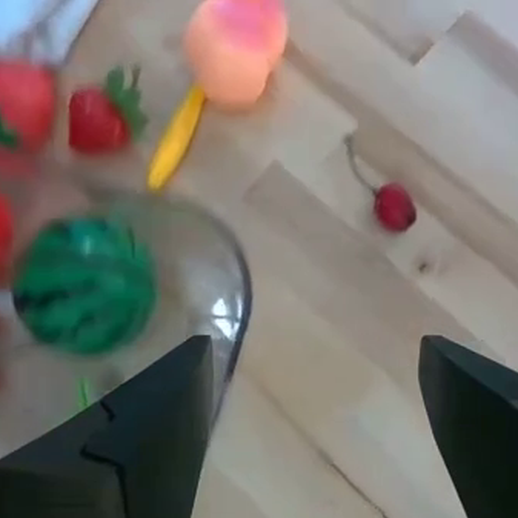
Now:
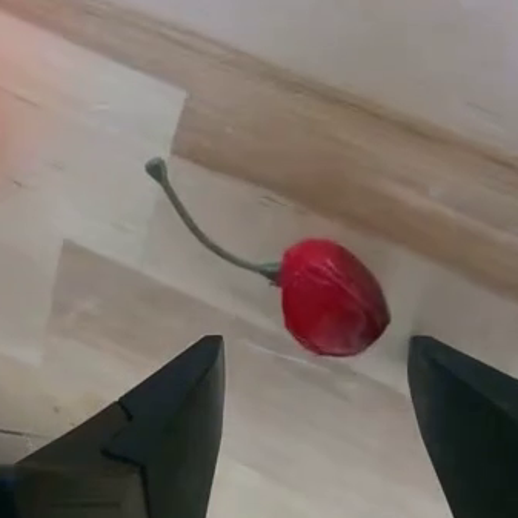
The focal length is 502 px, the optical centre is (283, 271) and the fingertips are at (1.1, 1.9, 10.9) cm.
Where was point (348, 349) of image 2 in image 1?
[402, 221]
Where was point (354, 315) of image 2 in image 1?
[406, 215]
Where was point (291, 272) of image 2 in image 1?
[385, 193]
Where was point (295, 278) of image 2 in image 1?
[386, 195]
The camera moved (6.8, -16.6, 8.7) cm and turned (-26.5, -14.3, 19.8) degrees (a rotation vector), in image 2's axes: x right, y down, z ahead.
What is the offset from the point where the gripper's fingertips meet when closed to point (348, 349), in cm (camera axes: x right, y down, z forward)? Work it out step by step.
In image 1: (402, 221)
Lens distortion: small
Corrected for the turn = (402, 221) rotated by (26.5, 14.3, -19.8) degrees = (506, -143)
Disparity in y = -143 - 349 = -492 px
Pixels from centre = -143 - 271 = -414 px
Depth = (focal length * move down - pixels from centre * move ahead) / disparity = (502 * (-16.6) - (-414) * 8.7) / (-492) = (-8333.2 - (-3601.8)) / (-492) = -4731.4 / (-492) = 9.6 cm
Right of the camera = (x - centre x) * depth / focal length = (348 - 283) * 9.6 / 502 = 1.2 cm
Down from the camera = (y - centre y) * depth / focal length = (349 - 271) * 9.6 / 502 = 1.5 cm
Offset = (right, down, depth) - fingertips = (1.2, 1.5, 9.6) - (1.1, 1.9, 10.9) = (0.1, -0.4, -1.3) cm
Between the fingers? yes
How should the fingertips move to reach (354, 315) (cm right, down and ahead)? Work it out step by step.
In image 1: (406, 215)
Lens distortion: small
Corrected for the turn = (406, 215) rotated by (26.5, 14.3, -19.8) degrees = (510, -155)
Disparity in y = -155 - 315 = -470 px
Pixels from centre = -155 - 271 = -426 px
Depth = (focal length * move down - pixels from centre * move ahead) / disparity = (502 * (-16.6) - (-426) * 8.7) / (-470) = (-8333.2 - (-3706.2)) / (-470) = -4627 / (-470) = 9.8 cm
Right of the camera = (x - centre x) * depth / focal length = (354 - 283) * 9.8 / 502 = 1.4 cm
Down from the camera = (y - centre y) * depth / focal length = (315 - 271) * 9.8 / 502 = 0.9 cm
Offset = (right, down, depth) - fingertips = (1.4, 0.9, 9.8) - (1.1, 1.9, 10.9) = (0.3, -1.0, -1.1) cm
Between the fingers? maybe
